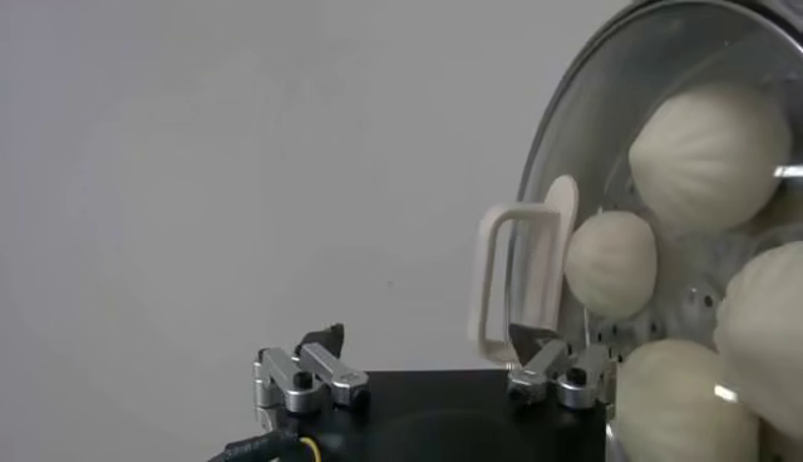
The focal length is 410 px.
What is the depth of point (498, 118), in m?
0.495
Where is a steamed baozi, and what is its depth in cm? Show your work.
Pixel: (712, 145)
Endpoints: (679, 226), (736, 85)
Apparent size = sqrt((736 - 679)**2 + (226 - 85)**2) = 152 px
True size ~ 7.4 cm
Depth = focal length * true size / apparent size = 410 * 7.4 / 152 = 20.0 cm
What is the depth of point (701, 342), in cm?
23.6
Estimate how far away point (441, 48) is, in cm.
48.4
